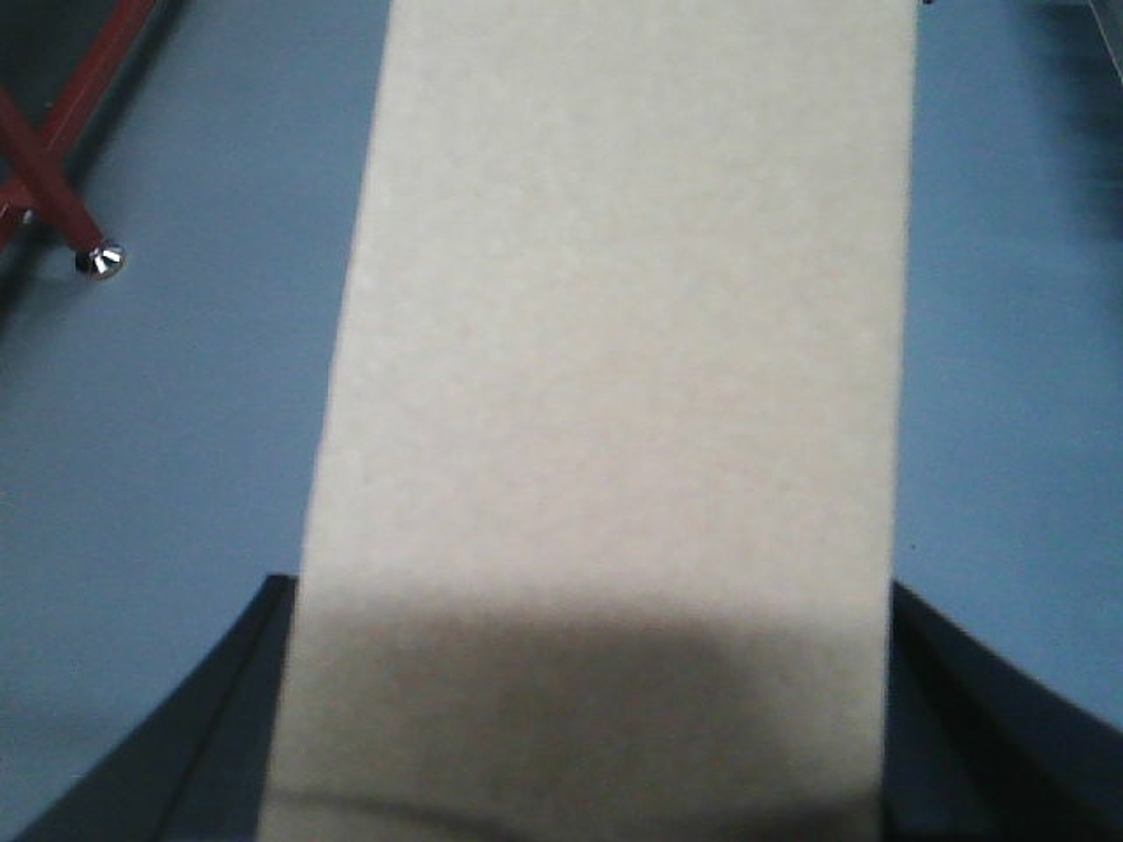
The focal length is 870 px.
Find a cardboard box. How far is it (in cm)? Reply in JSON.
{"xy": [615, 351], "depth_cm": 8.4}
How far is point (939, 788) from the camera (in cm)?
8.0
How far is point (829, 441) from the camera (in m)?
0.083
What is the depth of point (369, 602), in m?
0.081
